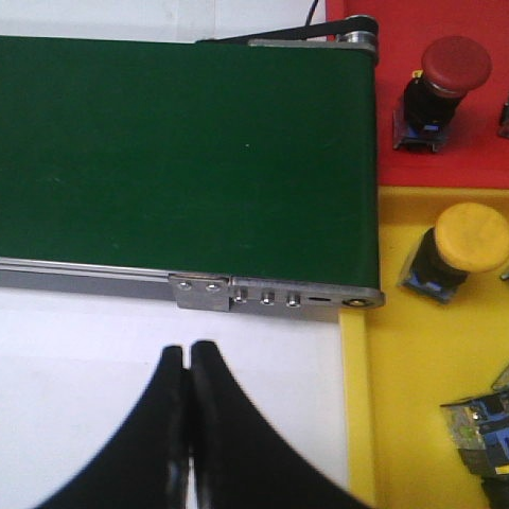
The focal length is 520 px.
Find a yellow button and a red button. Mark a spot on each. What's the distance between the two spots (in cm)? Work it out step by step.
Yellow button: at (472, 233), depth ≈ 26.7 cm
Red button: at (456, 63), depth ≈ 30.1 cm
Gap across the image ≈ 9.8 cm
Depth gap = 30.1 - 26.7 = 3.4 cm
Distance = √(gap across the image² + depth gap²) = √(9.8² + 3.4²) = 10.4 cm
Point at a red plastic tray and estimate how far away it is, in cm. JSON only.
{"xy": [477, 158], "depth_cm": 36.2}
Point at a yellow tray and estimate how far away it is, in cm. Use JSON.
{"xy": [418, 354], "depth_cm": 32.2}
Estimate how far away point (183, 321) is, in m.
0.34
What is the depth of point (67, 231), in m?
0.29
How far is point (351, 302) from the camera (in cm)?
27.8
